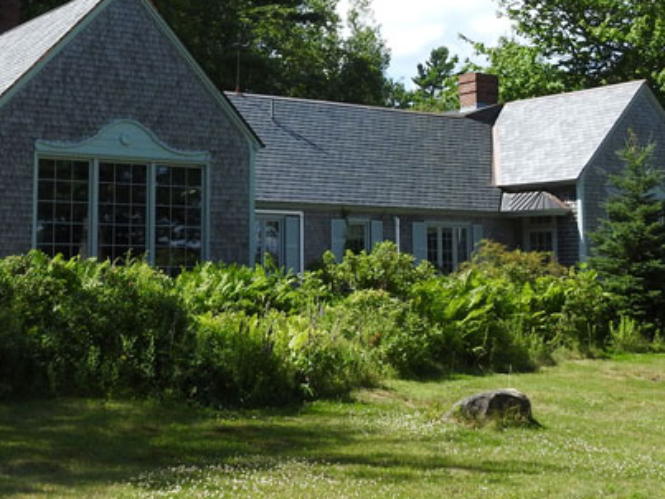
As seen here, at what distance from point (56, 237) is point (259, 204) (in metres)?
7.54

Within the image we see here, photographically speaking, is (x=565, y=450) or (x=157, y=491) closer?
(x=157, y=491)

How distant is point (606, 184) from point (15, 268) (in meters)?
18.6

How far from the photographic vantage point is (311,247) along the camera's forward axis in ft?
84.2

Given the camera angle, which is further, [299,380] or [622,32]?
[622,32]

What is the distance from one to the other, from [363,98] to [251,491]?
46873 millimetres

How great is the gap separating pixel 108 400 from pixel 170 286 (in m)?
2.45

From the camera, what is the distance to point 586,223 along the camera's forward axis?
2783 cm

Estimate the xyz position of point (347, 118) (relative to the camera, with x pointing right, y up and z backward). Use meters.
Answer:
(0.38, 3.63, -28.90)

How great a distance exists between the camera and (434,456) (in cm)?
984

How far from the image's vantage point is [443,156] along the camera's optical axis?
1168 inches

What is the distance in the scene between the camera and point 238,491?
8.08 meters

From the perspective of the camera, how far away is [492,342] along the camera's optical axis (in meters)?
17.2

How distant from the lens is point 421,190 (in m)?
28.0

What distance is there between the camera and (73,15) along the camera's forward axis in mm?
18566

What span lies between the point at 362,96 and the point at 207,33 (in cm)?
1429

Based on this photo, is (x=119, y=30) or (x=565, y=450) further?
(x=119, y=30)

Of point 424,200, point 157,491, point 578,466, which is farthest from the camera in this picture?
point 424,200

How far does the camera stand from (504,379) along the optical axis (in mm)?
15905

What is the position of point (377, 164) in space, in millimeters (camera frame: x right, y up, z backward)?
(1131, 2267, -27876)

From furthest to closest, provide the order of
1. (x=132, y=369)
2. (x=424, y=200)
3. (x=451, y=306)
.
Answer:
1. (x=424, y=200)
2. (x=451, y=306)
3. (x=132, y=369)

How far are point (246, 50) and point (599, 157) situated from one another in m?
19.1

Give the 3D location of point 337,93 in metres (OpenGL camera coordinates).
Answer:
(0.22, 7.77, -52.01)
